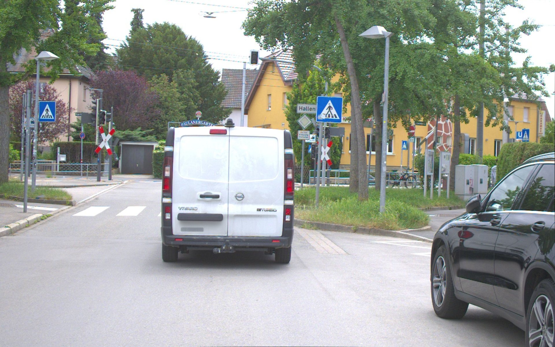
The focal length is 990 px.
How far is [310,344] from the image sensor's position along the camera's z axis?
813cm

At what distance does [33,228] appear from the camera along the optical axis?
19844mm

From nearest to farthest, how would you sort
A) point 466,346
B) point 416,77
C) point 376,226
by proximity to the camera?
point 466,346
point 376,226
point 416,77

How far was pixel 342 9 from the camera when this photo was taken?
2114cm

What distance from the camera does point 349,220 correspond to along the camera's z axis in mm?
20955

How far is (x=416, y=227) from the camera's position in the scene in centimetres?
2034

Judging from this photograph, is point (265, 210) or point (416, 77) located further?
point (416, 77)

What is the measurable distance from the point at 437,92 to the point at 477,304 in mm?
27371

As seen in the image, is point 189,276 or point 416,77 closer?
point 189,276

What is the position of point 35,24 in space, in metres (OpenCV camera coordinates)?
(-7.21, -4.36, 29.80)

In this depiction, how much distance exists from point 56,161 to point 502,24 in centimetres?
3552

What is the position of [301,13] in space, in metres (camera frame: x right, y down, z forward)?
(0.58, -3.55, 22.64)

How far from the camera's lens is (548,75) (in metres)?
39.4

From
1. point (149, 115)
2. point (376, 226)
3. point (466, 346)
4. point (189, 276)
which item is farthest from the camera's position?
point (149, 115)

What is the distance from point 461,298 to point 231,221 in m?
4.48

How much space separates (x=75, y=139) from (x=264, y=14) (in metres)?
56.6

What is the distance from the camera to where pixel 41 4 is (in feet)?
95.4

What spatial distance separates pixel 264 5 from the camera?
76.6ft

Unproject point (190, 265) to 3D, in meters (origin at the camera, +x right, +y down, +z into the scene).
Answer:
(-1.20, 1.32, 13.84)

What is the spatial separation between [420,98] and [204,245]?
2229 cm

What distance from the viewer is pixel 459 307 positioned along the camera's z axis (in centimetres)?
937

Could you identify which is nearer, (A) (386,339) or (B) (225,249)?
(A) (386,339)

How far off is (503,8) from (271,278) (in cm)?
2851
